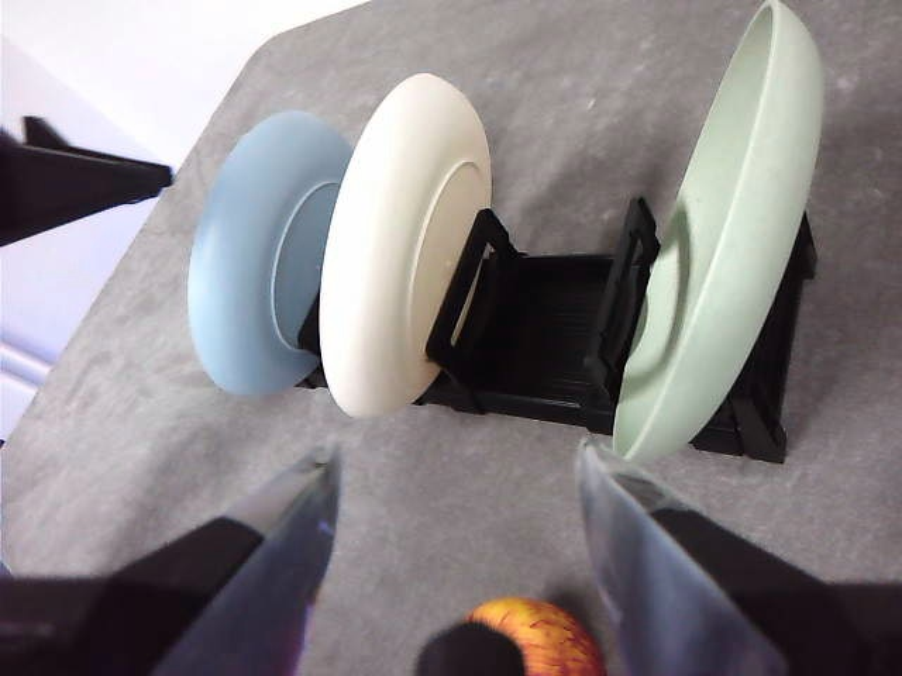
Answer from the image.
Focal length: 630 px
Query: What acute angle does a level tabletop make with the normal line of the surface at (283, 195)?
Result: 6 deg.
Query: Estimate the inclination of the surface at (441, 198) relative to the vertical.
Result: 26 deg.
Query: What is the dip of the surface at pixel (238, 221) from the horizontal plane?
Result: 73 deg.
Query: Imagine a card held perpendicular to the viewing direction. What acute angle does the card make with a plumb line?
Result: 45 deg.
